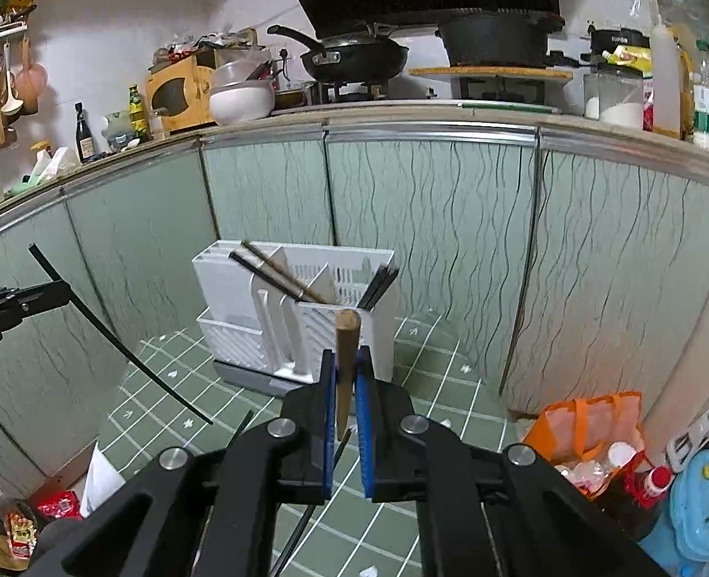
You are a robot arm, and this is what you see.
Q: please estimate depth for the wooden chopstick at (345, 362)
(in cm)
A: 11.0
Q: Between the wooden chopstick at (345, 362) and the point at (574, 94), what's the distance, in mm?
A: 1147
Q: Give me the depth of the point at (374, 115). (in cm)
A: 63.7
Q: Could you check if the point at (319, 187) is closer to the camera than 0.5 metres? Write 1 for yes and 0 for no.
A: 0
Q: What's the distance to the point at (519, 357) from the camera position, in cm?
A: 71.8
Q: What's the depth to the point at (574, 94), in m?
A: 0.786
